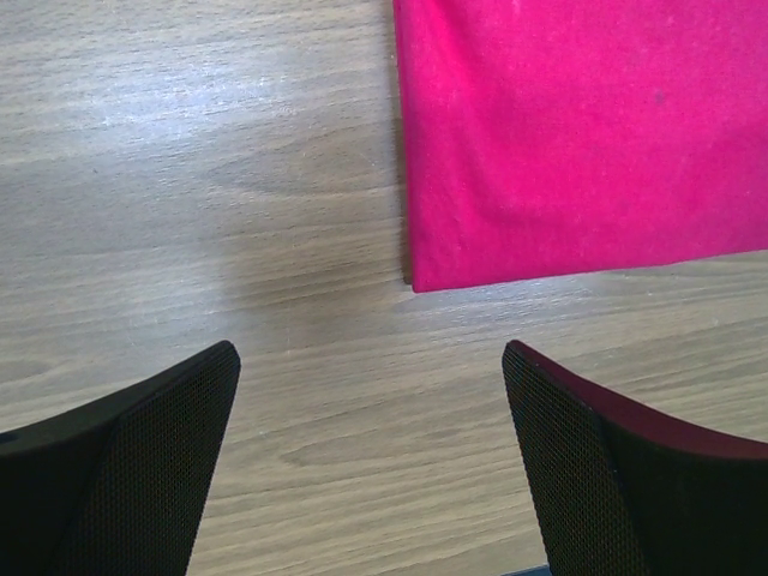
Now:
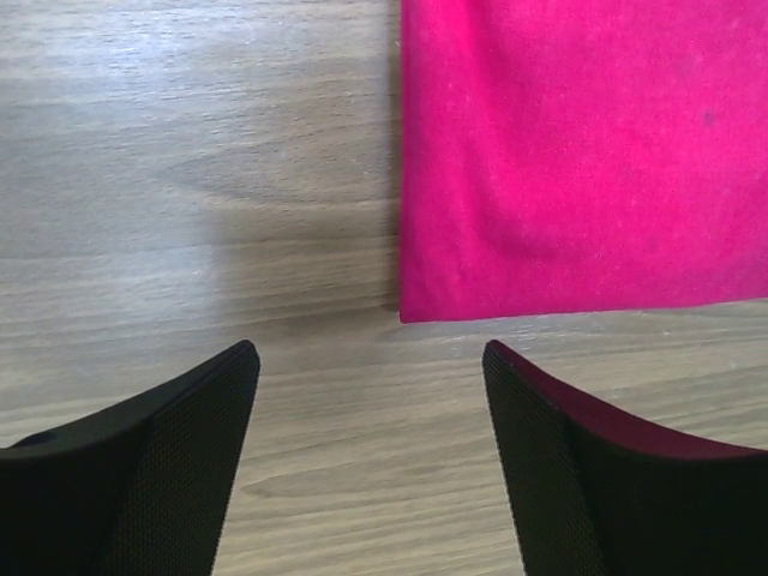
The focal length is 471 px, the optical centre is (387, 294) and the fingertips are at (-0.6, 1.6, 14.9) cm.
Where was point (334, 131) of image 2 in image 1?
[344, 131]
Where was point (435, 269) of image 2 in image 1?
[439, 242]
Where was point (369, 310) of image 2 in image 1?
[384, 284]
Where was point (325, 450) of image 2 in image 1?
[352, 418]
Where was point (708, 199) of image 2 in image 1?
[668, 166]
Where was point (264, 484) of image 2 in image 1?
[299, 452]
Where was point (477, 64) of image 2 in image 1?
[459, 67]
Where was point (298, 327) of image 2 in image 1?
[322, 302]
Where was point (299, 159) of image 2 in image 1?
[317, 156]
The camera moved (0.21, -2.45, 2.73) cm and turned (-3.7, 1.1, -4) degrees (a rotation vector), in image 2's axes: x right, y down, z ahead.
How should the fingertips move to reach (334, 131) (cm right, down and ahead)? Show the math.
Match in image 1: (344, 131)
Lens distortion: small
Corrected for the turn = (344, 131) rotated by (3.7, -1.1, 4) degrees = (347, 93)
Shift in y = 93 - 131 = -38 px
Pixels from centre = 93 - 294 = -201 px
Depth = (focal length * move down - pixels from centre * move ahead) / shift = (471 * (-2.45) - (-201) * 2.73) / (-38) = (-1153.95 - (-548.73)) / (-38) = -605.22 / (-38) = 15.9 cm
Right of the camera = (x - centre x) * depth / focal length = (334 - 387) * 15.9 / 471 = -1.8 cm
Down from the camera = (y - centre y) * depth / focal length = (131 - 294) * 15.9 / 471 = -5.5 cm
From the fingertips = (right, down, depth) - fingertips = (-1.8, -5.5, 15.9) - (-0.6, 1.6, 14.9) = (-1.2, -7.1, 1.0) cm
Would closing now pinch that exact spot? no
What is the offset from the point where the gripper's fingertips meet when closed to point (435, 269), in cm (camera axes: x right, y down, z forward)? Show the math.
Match in image 1: (439, 242)
Lens distortion: small
Corrected for the turn = (439, 242) rotated by (3.7, -1.1, 4) degrees = (435, 215)
Shift in y = 215 - 269 = -54 px
Pixels from centre = 215 - 294 = -79 px
Depth = (focal length * move down - pixels from centre * move ahead) / shift = (471 * (-2.45) - (-79) * 2.73) / (-54) = (-1153.95 - (-215.67)) / (-54) = -938.28 / (-54) = 17.4 cm
Right of the camera = (x - centre x) * depth / focal length = (435 - 387) * 17.4 / 471 = 1.8 cm
Down from the camera = (y - centre y) * depth / focal length = (269 - 294) * 17.4 / 471 = -0.9 cm
From the fingertips = (right, down, depth) - fingertips = (1.8, -0.9, 17.4) - (-0.6, 1.6, 14.9) = (2.4, -2.5, 2.5) cm
Would closing now pinch that exact spot? no
